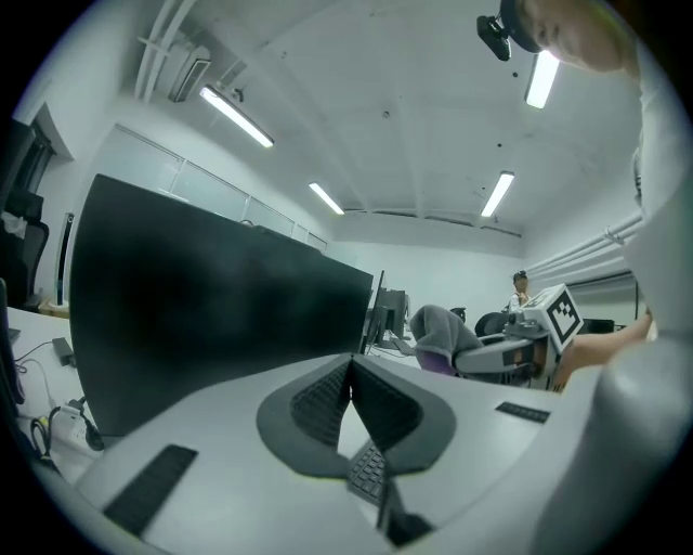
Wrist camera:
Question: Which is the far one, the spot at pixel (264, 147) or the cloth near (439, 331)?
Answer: the spot at pixel (264, 147)

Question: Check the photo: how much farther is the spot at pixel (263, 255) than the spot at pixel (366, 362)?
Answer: 0.11 m

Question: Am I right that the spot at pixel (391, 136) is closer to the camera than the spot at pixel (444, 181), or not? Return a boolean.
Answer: true

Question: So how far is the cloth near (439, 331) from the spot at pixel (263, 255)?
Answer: 0.25 m

